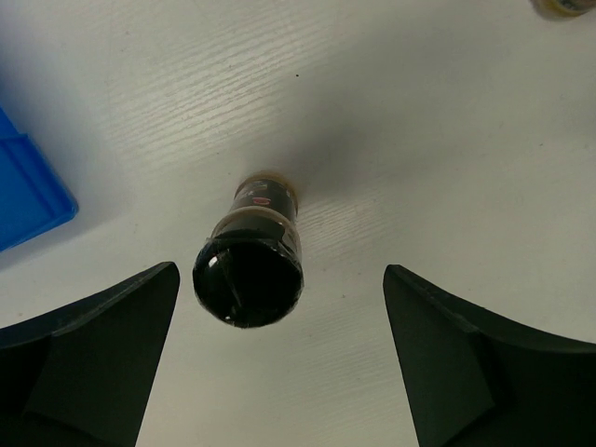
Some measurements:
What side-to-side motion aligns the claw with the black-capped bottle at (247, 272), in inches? Just about 0.4 inches to the left.
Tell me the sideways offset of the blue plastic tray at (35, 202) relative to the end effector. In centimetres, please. Probably 13.9 centimetres to the left.
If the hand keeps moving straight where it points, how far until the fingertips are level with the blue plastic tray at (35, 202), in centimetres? 5.6 centimetres.
